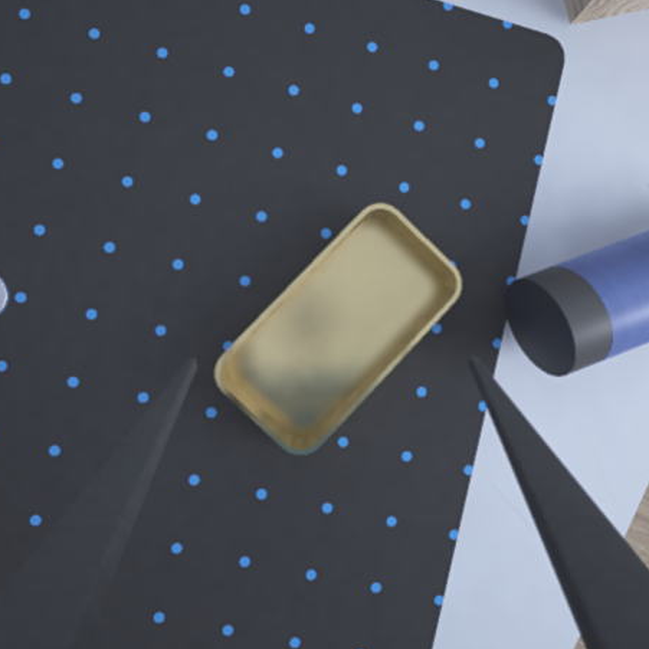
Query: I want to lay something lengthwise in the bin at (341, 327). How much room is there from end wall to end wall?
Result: about 0.098 meters
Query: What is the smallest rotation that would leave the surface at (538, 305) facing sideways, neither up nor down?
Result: about 0°
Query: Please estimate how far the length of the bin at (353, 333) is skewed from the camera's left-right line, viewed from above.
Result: about 46°
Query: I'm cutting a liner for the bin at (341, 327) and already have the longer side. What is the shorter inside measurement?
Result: about 0.050 meters
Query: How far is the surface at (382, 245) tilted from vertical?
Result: about 90°
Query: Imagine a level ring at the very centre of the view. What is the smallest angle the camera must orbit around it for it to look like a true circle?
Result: about 2°
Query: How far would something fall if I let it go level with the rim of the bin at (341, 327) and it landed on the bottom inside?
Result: about 0.015 meters
